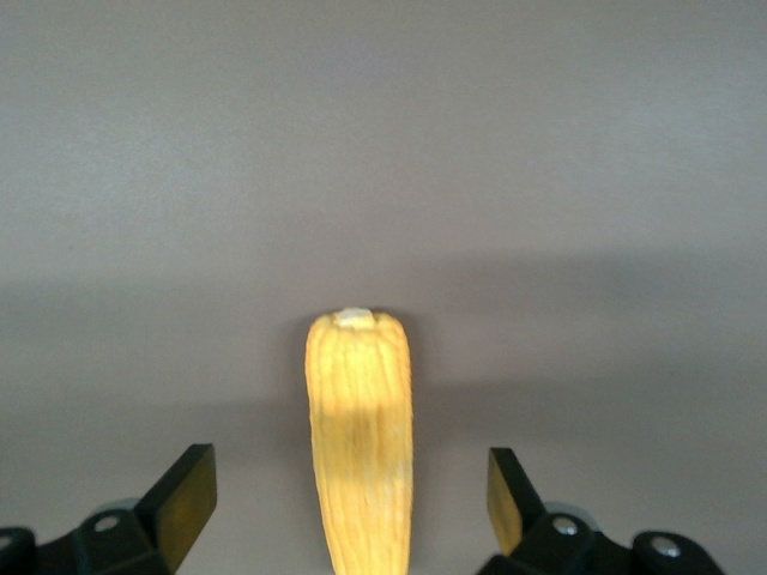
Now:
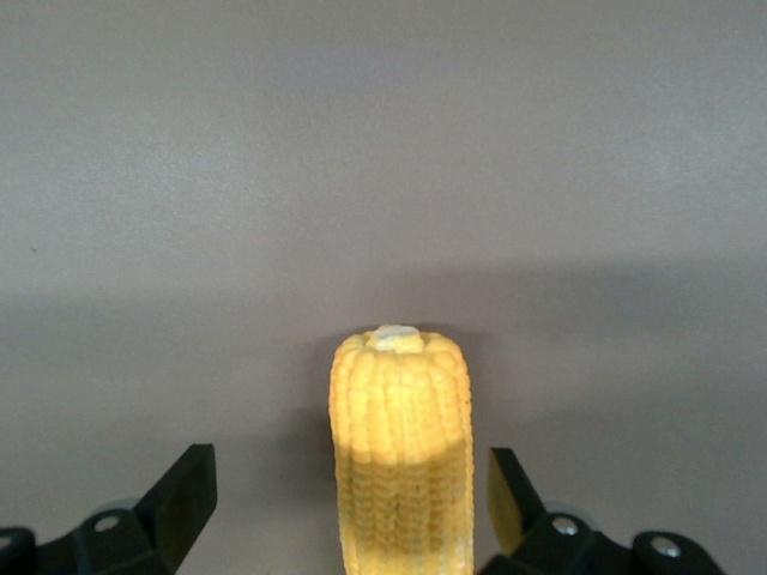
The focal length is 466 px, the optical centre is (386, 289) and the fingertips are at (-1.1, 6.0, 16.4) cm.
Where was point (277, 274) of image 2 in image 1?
[264, 262]
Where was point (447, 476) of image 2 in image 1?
[392, 423]
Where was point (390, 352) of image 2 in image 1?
[349, 328]
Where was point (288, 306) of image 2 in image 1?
[273, 291]
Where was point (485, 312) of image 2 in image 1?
[426, 297]
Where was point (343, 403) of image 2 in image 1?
[315, 365]
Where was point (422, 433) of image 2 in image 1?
[371, 385]
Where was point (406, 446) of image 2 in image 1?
[360, 395]
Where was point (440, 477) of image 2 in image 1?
[386, 425]
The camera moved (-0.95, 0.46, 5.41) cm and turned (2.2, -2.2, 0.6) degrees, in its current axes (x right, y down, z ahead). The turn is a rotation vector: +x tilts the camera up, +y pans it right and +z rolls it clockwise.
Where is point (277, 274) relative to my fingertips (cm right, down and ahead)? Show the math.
In image 1: (264, 262)
Lens distortion: small
With the camera's turn undone = (264, 262) rotated by (-2.2, 2.2, -0.6) degrees = (283, 281)
Parallax in y = 281 - 274 = 7 px, too small to triangulate
Depth by eye ~ 19.1 cm
Right of the camera = (x - centre x) * depth / focal length = (277 - 386) * 19.1 / 466 = -4.5 cm
Down from the camera = (y - centre y) * depth / focal length = (274 - 289) * 19.1 / 466 = -0.6 cm
Offset = (right, down, depth) - fingertips = (-4.5, -0.6, 19.1) - (-1.1, 6.0, 16.4) = (-3.4, -6.6, 2.7) cm
Between the fingers? no
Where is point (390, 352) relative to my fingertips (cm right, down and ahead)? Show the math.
In image 1: (349, 328)
Lens distortion: small
With the camera's turn undone = (349, 328) rotated by (-2.2, 2.2, -0.6) degrees = (367, 346)
Parallax in x = 367 - 390 = -23 px
Pixels from centre = 367 - 386 = -19 px
Depth = (focal length * move right - pixels from centre * move ahead) / parallax = (466 * (-0.95) - (-19) * 5.41) / (-23) = (-442.7 - (-102.79)) / (-23) = -339.91 / (-23) = 14.8 cm
Right of the camera = (x - centre x) * depth / focal length = (390 - 386) * 14.8 / 466 = 0.1 cm
Down from the camera = (y - centre y) * depth / focal length = (352 - 289) * 14.8 / 466 = 2.0 cm
Offset = (right, down, depth) - fingertips = (0.1, 2.0, 14.8) - (-1.1, 6.0, 16.4) = (1.2, -4.0, -1.6) cm
Between the fingers? no
